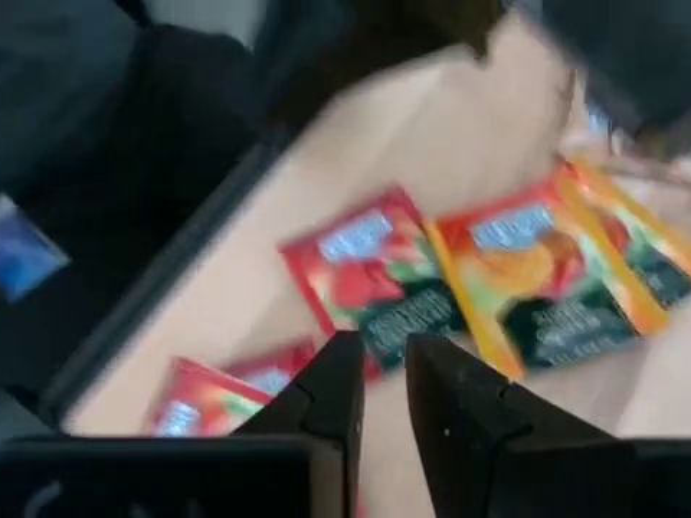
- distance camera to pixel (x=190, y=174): 23.1 in
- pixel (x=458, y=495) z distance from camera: 2.8 in
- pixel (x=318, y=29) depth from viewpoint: 5.1 in
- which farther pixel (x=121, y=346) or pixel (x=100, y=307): Pixel (x=100, y=307)
